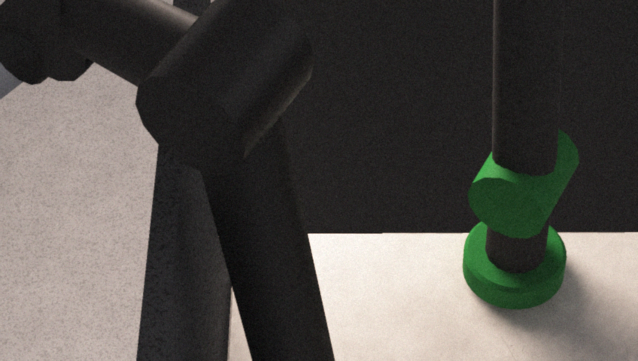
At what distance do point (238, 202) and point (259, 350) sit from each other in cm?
17.2

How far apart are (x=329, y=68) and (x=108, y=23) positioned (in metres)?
0.767

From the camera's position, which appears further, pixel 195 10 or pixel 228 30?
pixel 195 10

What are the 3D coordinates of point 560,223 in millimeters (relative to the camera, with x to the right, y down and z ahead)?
(326, 58, 2157)

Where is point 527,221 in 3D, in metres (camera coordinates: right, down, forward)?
(0.199, 0.039, 1.523)

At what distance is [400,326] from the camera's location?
1.615 metres

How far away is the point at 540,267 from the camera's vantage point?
1618 millimetres

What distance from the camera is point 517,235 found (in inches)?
60.81

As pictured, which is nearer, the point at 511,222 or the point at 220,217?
the point at 220,217

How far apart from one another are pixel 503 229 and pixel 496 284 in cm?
8.0

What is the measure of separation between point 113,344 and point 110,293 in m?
0.101

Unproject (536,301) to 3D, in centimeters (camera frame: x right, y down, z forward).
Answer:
(22.0, 12.2, 161.7)

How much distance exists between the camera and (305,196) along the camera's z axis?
6.957 feet

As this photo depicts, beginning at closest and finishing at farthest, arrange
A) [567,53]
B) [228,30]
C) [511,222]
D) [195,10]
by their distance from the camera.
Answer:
1. [228,30]
2. [195,10]
3. [511,222]
4. [567,53]

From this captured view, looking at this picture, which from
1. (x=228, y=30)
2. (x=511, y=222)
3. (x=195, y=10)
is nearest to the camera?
(x=228, y=30)

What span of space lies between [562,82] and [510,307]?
0.430 meters

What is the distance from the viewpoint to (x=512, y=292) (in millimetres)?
1602

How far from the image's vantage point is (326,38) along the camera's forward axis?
6.247 feet

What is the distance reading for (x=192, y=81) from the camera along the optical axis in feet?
3.420

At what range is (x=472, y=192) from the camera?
1.533 metres

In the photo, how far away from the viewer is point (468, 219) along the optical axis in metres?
2.153

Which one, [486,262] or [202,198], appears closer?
[202,198]

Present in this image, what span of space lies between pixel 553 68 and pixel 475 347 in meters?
0.327
